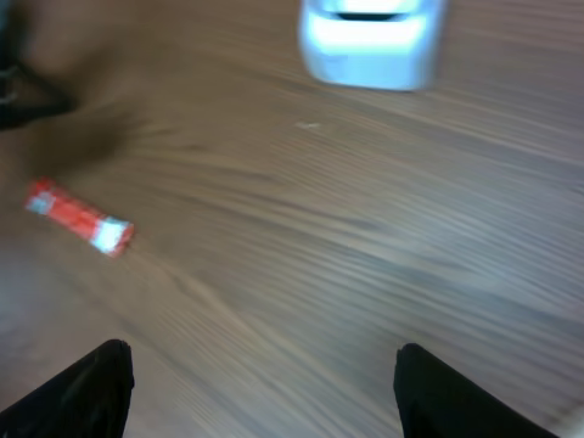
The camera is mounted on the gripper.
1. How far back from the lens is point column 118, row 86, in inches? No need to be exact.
18 in, roughly.
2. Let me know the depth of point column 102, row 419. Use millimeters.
The depth is 80 mm.
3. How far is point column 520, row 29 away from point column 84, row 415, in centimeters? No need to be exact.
~39 cm
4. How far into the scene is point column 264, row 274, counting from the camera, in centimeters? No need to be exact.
The camera is 35 cm from point column 264, row 274.
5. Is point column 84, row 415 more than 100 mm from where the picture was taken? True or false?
False.
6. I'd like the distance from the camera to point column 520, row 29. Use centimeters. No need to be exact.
Roughly 32 cm from the viewpoint.
